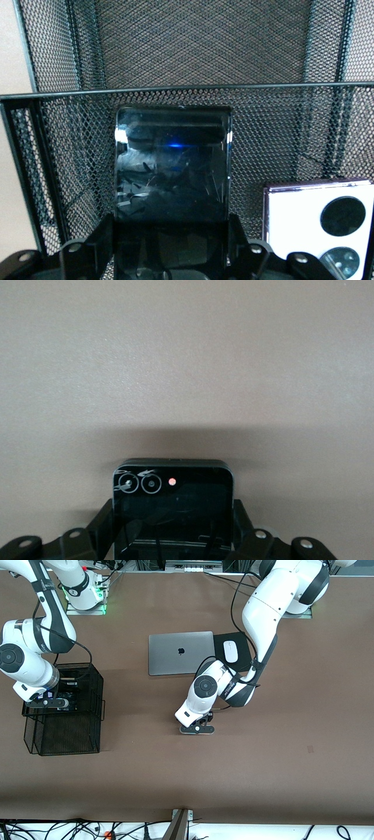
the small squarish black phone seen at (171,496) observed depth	5.2 in
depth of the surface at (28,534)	5.9 in
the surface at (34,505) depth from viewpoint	5.9 in
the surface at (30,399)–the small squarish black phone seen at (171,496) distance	4.3 in
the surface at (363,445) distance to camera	6.6 in
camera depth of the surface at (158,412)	6.0 in
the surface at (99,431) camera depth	5.9 in
